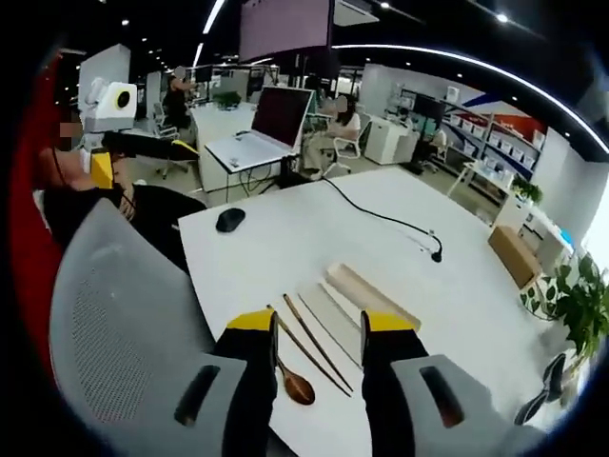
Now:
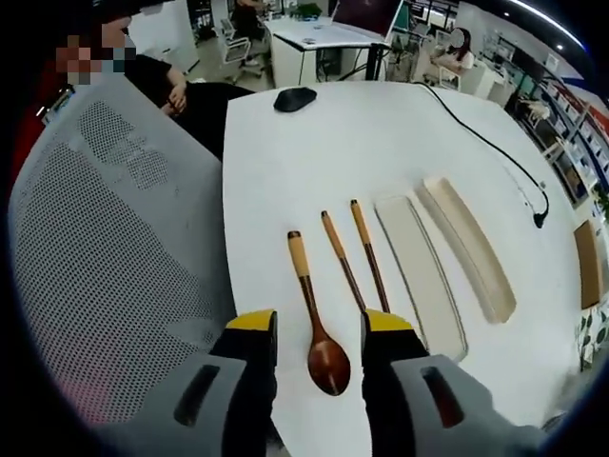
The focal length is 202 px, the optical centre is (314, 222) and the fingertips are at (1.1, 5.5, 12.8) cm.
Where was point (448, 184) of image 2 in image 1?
[345, 266]
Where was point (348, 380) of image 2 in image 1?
[314, 394]
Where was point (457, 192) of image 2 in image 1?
[353, 269]
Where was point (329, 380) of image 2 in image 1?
[302, 395]
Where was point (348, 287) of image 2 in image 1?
[296, 346]
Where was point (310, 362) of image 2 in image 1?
[285, 385]
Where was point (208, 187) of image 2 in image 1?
[184, 294]
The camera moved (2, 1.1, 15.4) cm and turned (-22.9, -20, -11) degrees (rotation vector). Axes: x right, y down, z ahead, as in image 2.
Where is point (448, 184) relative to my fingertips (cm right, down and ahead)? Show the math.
Match in image 1: (345, 266)
Lens distortion: too large to triangulate
Depth: about 25.4 cm
Right of the camera: about 20.4 cm
Down from the camera: about -5.8 cm
Offset = (right, down, depth) - fingertips = (20.4, -5.8, 25.4) - (1.1, 5.5, 12.8) = (19.3, -11.3, 12.6) cm
Between the fingers? no
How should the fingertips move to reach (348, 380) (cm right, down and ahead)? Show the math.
Match in image 1: (314, 394)
Lens distortion: too large to triangulate
Depth: about 14.6 cm
Right of the camera: about 3.2 cm
Down from the camera: about 15.0 cm
Offset = (right, down, depth) - fingertips = (3.2, 15.0, 14.6) - (1.1, 5.5, 12.8) = (2.1, 9.5, 1.8) cm
Between the fingers? no
